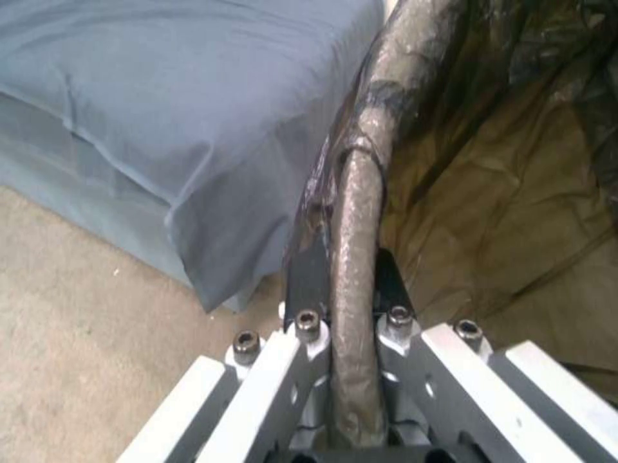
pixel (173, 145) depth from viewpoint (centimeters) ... 35.9
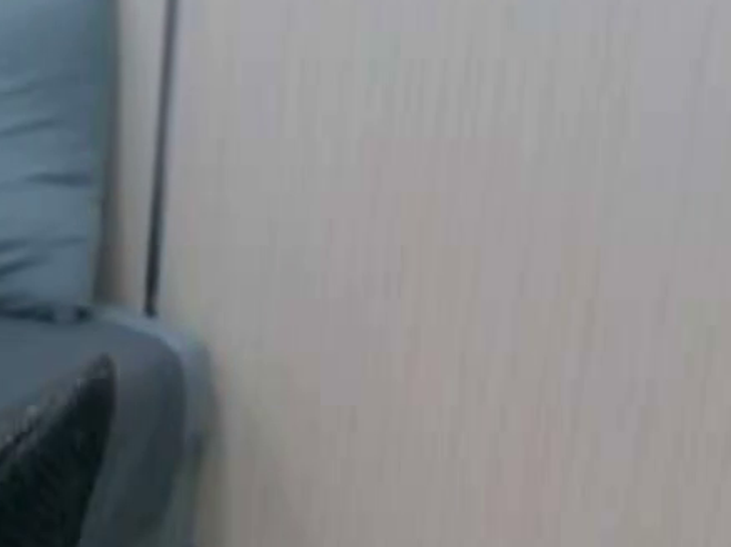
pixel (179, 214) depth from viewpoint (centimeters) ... 133.1
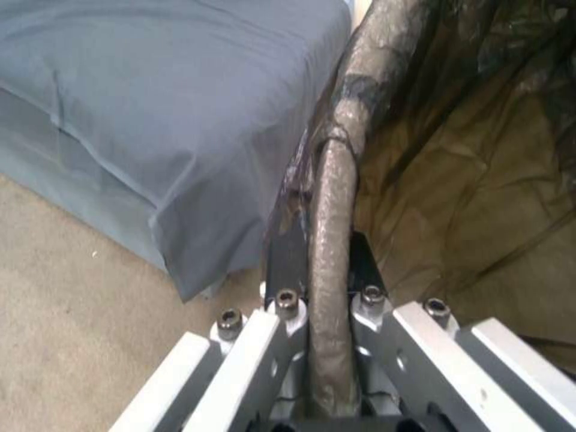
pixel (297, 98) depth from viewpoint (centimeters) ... 53.7
